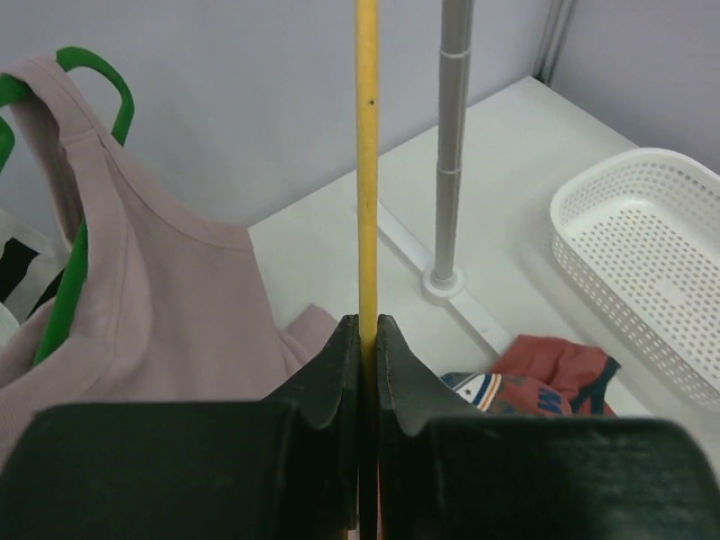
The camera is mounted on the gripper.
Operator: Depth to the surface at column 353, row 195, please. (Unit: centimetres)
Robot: About 73.3 cm
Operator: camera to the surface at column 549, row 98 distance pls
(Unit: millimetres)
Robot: About 823 mm
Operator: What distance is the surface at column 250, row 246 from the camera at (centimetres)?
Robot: About 43.1 cm
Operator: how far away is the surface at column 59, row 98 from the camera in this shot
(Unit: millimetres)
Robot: About 255 mm
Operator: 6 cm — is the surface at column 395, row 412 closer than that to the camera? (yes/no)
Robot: No
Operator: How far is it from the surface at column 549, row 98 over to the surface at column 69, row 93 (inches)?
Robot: About 31.4 in
